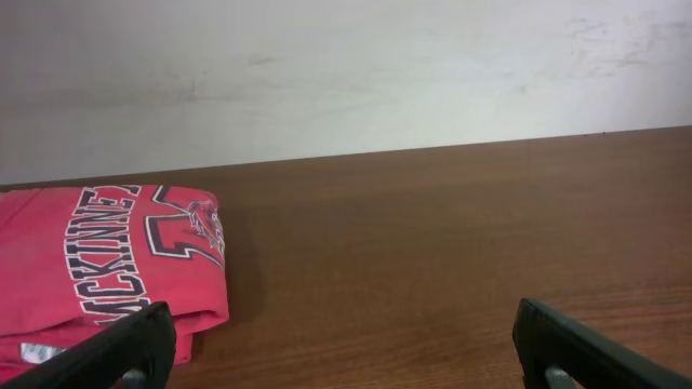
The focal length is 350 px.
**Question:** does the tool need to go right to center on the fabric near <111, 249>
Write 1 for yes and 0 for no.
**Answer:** 0

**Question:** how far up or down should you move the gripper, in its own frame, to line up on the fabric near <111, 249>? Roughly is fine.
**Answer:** 91 millimetres down

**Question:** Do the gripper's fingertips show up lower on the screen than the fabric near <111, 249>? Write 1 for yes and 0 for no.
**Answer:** 1

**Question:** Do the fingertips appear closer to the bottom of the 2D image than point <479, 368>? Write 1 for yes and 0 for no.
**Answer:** 0

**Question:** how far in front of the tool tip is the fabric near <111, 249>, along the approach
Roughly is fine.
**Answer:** 163 millimetres

